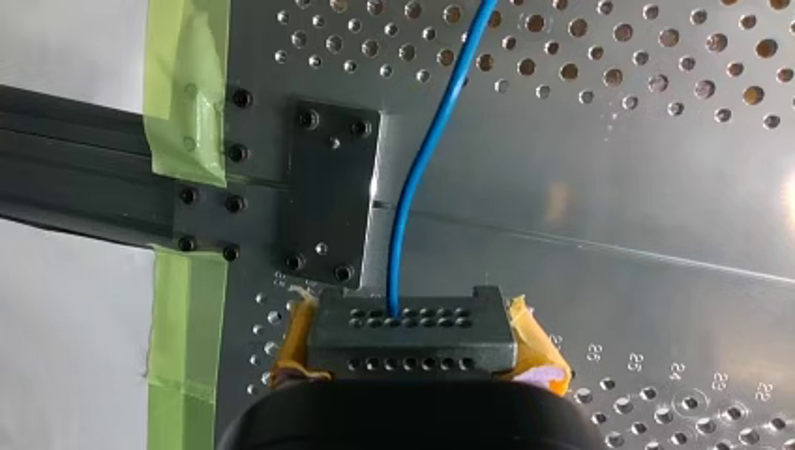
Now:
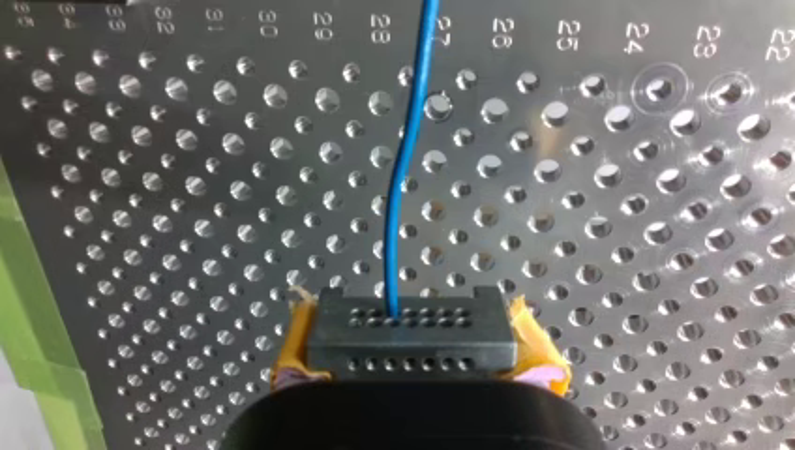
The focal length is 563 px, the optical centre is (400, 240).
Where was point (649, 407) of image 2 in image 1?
out of view
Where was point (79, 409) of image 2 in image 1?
out of view
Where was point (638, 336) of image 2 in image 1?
out of view
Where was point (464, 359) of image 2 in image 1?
moved
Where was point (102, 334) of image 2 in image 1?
out of view
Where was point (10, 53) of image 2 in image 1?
[258, 298]
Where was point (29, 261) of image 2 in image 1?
[205, 434]
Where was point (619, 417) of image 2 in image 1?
out of view
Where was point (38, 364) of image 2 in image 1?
out of view
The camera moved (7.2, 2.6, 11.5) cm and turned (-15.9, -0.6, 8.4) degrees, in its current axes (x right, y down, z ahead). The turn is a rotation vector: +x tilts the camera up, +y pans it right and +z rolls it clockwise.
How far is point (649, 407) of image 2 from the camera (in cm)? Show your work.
Same point in image 1: out of view, so can't triangulate
Depth ≈ 23.7 cm
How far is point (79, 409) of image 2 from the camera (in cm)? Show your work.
Same point in image 1: out of view, so can't triangulate
Depth ≈ 33.2 cm
